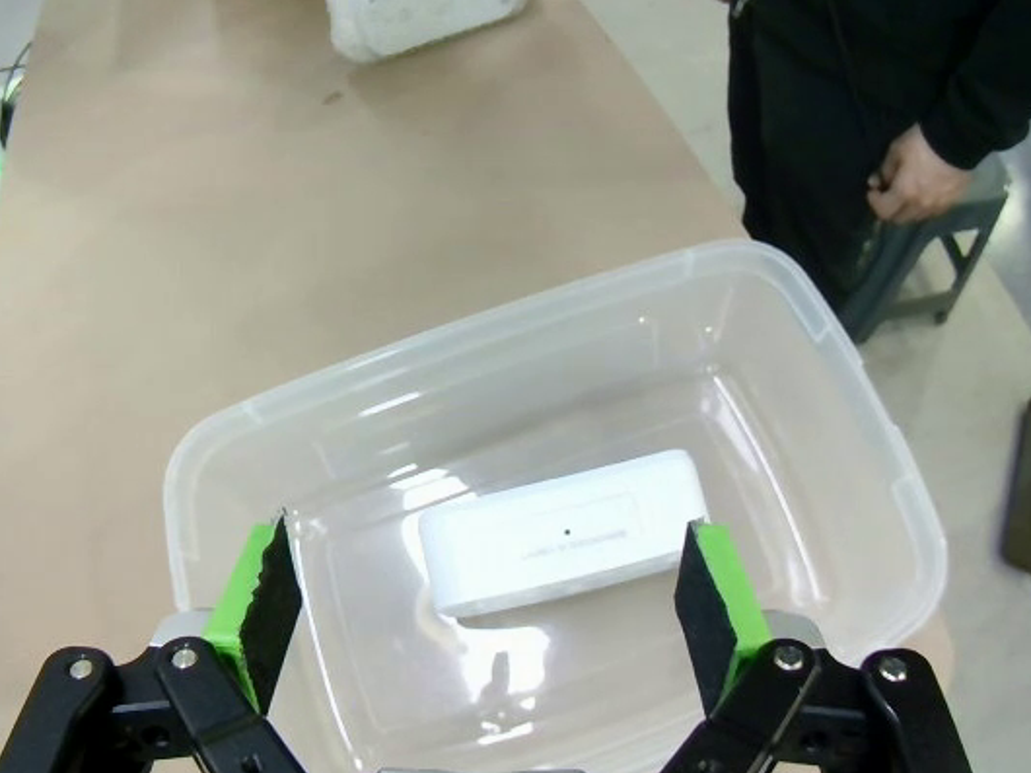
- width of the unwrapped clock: 2.1 inches.
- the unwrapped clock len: 5.2 inches.
